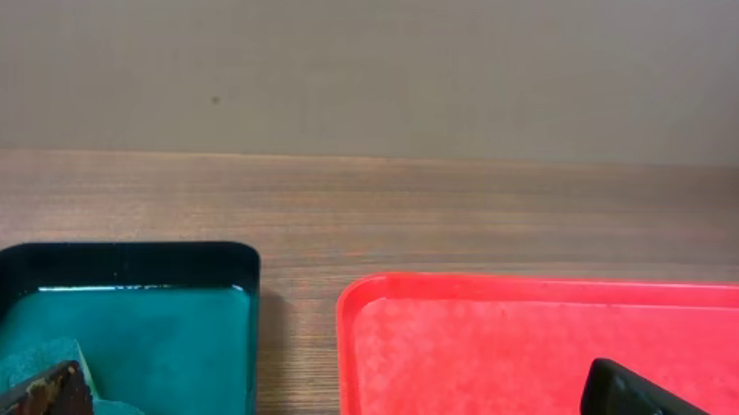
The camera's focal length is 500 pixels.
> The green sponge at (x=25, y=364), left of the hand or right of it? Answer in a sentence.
From the hand's current position, the green sponge at (x=25, y=364) is to the left.
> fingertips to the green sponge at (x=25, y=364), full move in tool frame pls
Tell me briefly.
Go 0.170 m left, 0.119 m down and 0.132 m forward.
